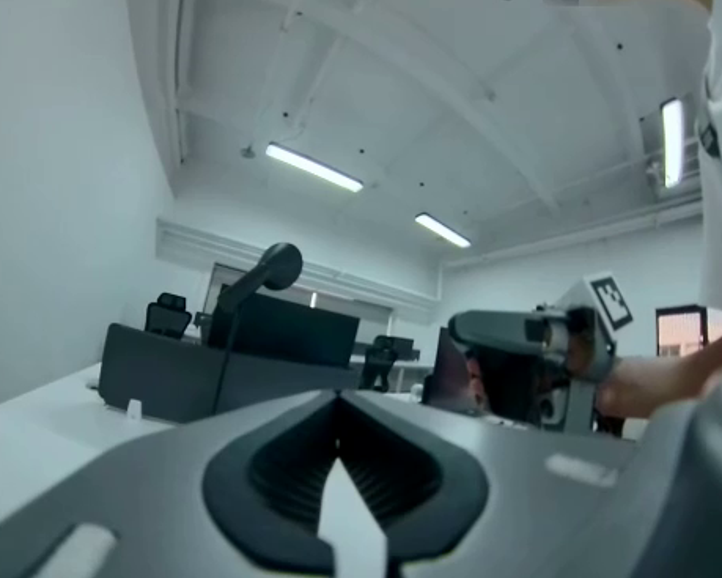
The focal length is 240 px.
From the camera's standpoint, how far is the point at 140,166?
4.814 feet

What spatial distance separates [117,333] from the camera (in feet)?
1.501

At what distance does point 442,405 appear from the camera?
0.935 meters

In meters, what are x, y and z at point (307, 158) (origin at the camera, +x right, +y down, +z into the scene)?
(-0.568, -1.452, 2.365)

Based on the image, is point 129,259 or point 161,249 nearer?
point 129,259

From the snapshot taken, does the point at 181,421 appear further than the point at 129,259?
No

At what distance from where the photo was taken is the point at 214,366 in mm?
604

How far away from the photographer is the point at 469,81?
69.89 inches

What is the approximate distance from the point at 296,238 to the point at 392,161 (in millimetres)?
1887

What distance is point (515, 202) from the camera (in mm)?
3497

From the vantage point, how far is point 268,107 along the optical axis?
7.061 feet

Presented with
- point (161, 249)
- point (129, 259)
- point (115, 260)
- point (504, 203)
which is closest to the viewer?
point (115, 260)

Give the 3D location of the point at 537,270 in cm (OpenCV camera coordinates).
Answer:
(307.8, -30.6, 370.7)

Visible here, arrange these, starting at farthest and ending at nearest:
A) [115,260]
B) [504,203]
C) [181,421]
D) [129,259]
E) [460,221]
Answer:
[460,221]
[504,203]
[129,259]
[115,260]
[181,421]

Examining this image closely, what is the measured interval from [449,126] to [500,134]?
0.608m

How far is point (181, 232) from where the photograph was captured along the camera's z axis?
8.524 feet

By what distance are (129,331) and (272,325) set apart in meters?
0.493

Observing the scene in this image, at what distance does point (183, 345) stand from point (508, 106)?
10.675 ft

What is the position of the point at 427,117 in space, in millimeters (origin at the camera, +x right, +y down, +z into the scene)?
(805, -1957, 2349)

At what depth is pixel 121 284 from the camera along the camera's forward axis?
5.654ft

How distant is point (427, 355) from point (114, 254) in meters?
5.404

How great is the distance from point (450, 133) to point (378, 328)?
11.845ft

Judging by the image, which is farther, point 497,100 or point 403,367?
point 403,367
